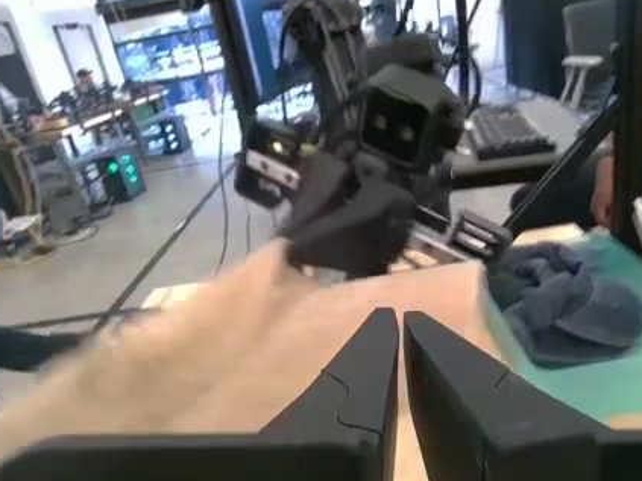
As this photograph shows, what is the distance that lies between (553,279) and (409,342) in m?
0.477

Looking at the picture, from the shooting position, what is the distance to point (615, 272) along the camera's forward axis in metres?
0.597

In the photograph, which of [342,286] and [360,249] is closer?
[342,286]

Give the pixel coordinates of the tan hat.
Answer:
(161, 357)

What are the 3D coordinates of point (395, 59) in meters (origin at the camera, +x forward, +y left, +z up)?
(0.346, -0.053, 0.128)

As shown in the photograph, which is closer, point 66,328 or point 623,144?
point 623,144

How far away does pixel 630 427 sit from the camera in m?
0.423

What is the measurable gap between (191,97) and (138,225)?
5.192 ft

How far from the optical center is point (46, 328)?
2.850 metres

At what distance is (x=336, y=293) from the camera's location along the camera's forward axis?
0.714 ft

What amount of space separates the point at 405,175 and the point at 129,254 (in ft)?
12.107

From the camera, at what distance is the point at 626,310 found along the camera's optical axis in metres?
0.504

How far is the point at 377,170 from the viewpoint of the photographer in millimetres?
295

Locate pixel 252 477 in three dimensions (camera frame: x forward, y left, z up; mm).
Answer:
(36, 5, -17)

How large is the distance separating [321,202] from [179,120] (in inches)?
204.87

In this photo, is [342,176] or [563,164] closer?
[342,176]

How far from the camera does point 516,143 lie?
1.026m

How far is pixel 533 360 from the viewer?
0.473 meters
